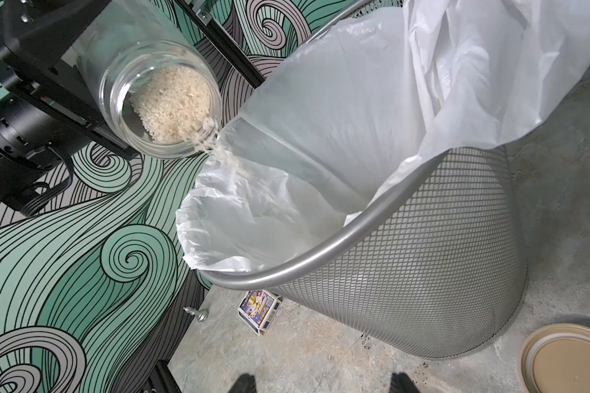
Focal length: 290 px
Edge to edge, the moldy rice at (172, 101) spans 2 inches.
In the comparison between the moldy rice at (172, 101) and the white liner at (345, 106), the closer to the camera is the moldy rice.
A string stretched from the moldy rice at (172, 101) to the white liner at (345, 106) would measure 8 inches.
